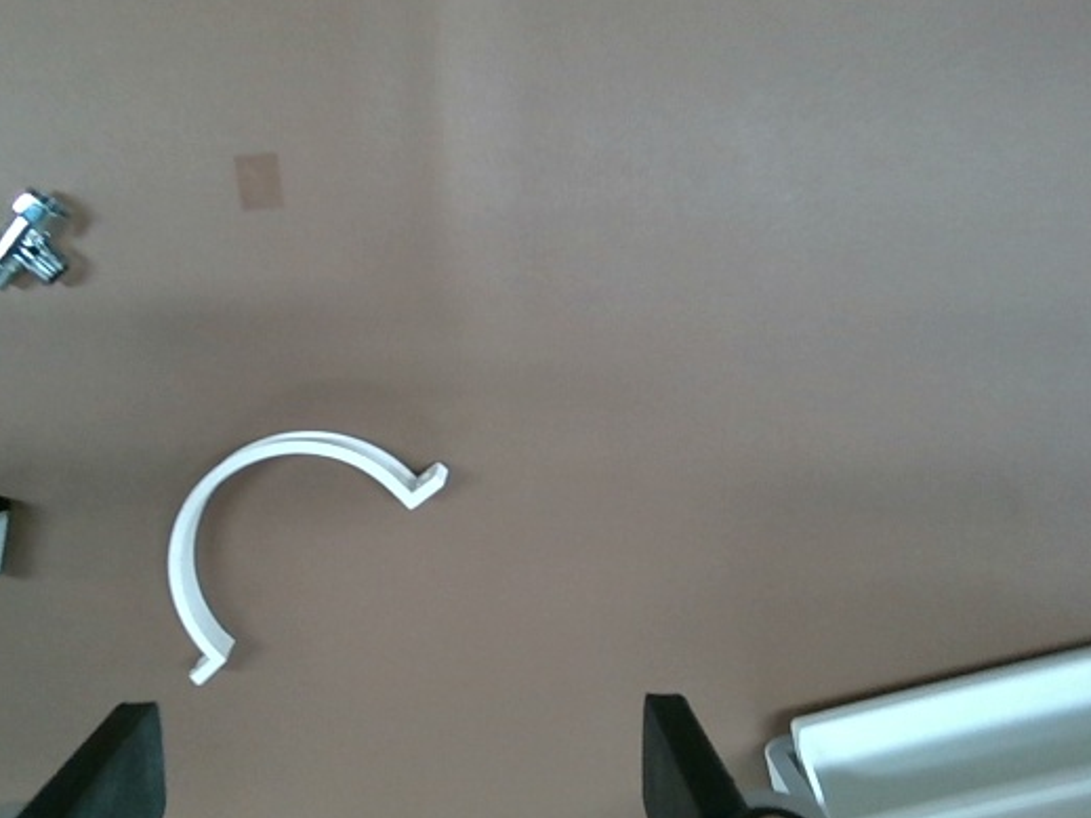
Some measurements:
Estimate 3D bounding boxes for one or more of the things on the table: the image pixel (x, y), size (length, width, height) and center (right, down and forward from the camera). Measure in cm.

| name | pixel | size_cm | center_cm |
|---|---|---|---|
| white curved plastic part | [215, 642] | [19.4, 9.3, 2.2] | [-15.8, 6.7, 46.4] |

